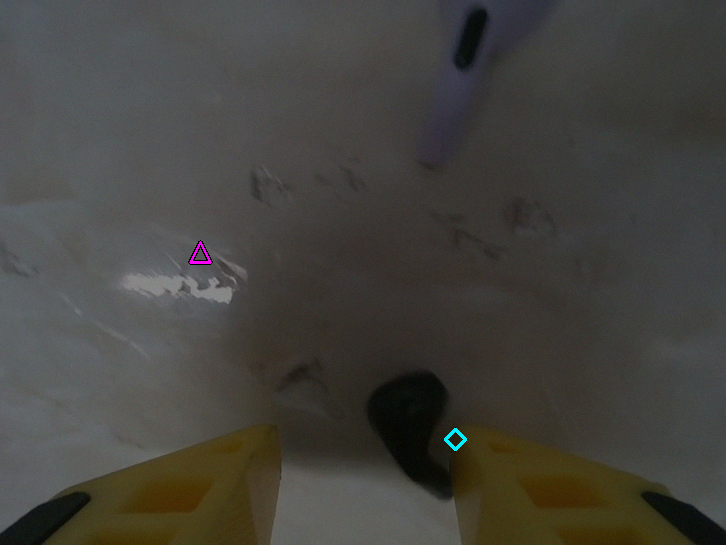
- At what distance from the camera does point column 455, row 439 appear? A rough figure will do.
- The camera sees point column 455, row 439 at a depth of 9cm.
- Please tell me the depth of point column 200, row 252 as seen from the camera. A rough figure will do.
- The estimated depth of point column 200, row 252 from the camera is 9cm.
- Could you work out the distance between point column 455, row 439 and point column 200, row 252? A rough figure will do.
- Going straight from point column 455, row 439 to point column 200, row 252 covers 6cm.
